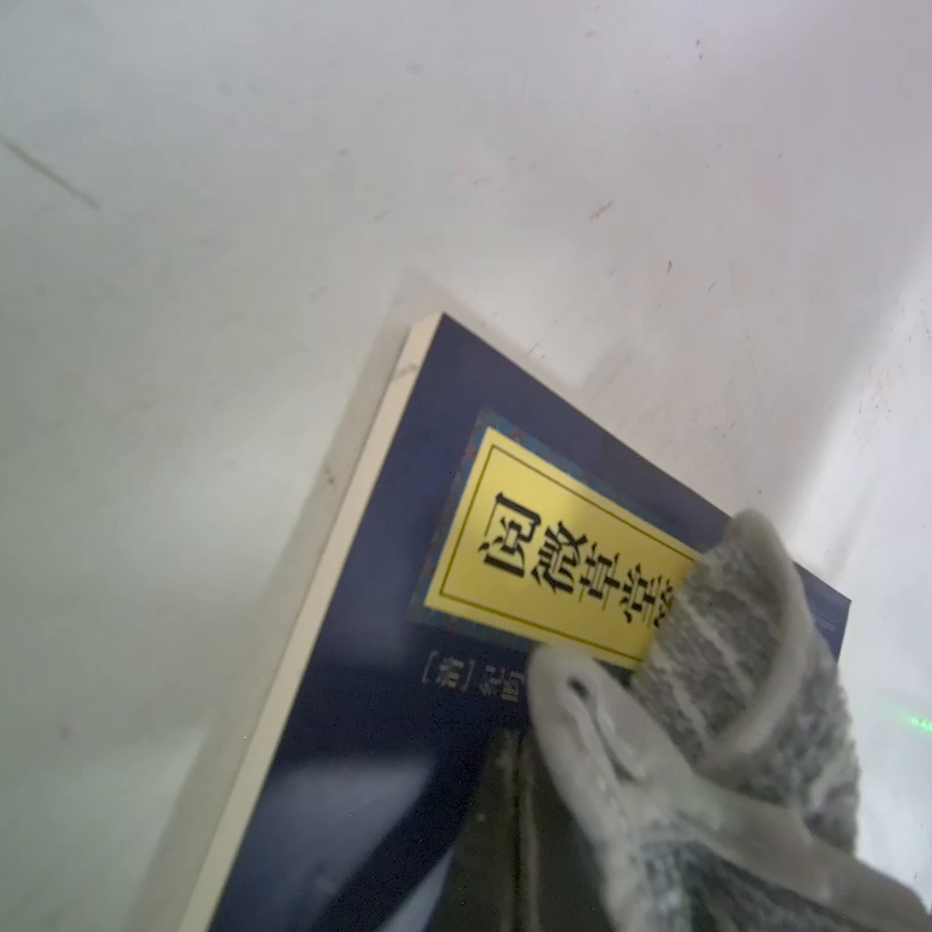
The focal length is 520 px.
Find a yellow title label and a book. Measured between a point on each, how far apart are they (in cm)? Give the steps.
Yellow title label: pixel (552, 568), depth ≈ 10.4 cm
Book: pixel (516, 535), depth ≈ 9.9 cm
Difference across the image ≈ 1.0 cm
Depth difference = 10.4 - 9.9 = 0.5 cm
Total distance = √(difference across the image² + depth difference²) = √(1.0² + 0.5²) = 1.1 cm
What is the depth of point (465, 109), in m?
0.09
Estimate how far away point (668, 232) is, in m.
0.13
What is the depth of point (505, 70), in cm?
9.8
